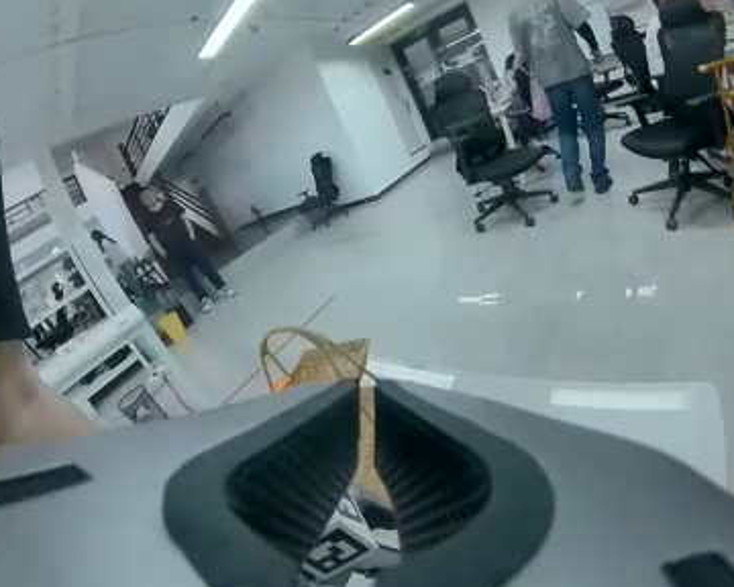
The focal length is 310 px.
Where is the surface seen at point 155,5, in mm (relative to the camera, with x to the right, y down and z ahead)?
(-1791, -2284, 1548)

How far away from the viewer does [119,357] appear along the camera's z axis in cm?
285.7

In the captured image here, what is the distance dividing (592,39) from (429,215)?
208.1cm

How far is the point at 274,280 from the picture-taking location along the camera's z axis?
3477mm

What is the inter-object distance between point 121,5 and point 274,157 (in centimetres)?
336.2

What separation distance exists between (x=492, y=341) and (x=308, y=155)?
4202 millimetres

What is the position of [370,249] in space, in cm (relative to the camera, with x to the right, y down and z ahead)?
(3.0, -42.0, 295.4)

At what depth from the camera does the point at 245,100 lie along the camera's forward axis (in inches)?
165.86

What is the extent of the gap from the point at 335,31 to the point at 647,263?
5012 mm

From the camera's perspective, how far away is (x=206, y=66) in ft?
9.931

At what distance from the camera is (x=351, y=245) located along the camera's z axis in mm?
3296

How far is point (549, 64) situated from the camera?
4.886ft

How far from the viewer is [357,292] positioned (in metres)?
2.316

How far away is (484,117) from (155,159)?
522.2 cm

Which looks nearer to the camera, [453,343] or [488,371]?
[488,371]

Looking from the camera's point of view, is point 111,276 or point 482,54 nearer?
point 111,276

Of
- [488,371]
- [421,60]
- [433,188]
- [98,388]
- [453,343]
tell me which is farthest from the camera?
[421,60]

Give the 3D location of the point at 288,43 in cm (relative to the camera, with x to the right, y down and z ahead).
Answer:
(-115.3, -351.9, 343.8)

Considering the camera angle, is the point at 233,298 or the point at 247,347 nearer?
the point at 247,347

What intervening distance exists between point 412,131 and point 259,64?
2.884 metres

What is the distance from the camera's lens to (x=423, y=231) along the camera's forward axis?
273.3cm

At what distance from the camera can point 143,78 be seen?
251.1 centimetres

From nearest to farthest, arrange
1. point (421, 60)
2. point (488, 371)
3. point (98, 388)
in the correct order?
1. point (488, 371)
2. point (98, 388)
3. point (421, 60)
